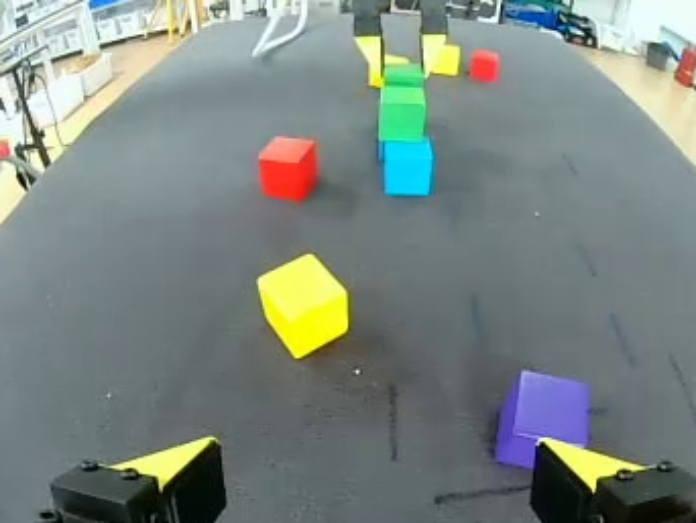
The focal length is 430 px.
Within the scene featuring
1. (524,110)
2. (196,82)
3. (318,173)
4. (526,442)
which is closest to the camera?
(526,442)

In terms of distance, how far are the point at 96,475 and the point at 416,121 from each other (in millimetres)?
269

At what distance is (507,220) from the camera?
0.865 feet

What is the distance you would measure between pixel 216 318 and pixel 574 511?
0.192 meters

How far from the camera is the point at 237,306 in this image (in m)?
0.224

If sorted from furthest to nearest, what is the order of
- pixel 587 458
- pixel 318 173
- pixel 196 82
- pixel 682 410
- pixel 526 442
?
pixel 196 82
pixel 318 173
pixel 682 410
pixel 526 442
pixel 587 458

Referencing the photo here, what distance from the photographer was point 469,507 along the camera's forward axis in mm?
142

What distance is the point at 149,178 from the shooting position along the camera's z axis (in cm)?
32.7

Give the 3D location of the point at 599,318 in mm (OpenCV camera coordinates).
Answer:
(135, 29, 203)

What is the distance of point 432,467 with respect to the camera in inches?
6.16

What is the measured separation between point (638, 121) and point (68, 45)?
473.4cm

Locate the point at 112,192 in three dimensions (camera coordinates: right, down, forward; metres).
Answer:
(-0.197, -0.060, 0.318)

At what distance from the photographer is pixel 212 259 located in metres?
0.251

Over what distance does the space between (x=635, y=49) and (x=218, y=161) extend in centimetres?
448.4

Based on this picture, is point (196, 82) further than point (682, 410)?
Yes

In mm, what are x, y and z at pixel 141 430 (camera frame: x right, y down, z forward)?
(-98, 75, 172)

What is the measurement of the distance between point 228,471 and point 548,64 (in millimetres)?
599

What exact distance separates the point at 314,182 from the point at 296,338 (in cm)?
14.2

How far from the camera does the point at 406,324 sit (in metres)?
0.209

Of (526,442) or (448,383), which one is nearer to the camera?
(526,442)

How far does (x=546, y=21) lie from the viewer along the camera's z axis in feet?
9.860

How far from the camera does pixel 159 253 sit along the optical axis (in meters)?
0.259

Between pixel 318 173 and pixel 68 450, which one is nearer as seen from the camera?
pixel 68 450
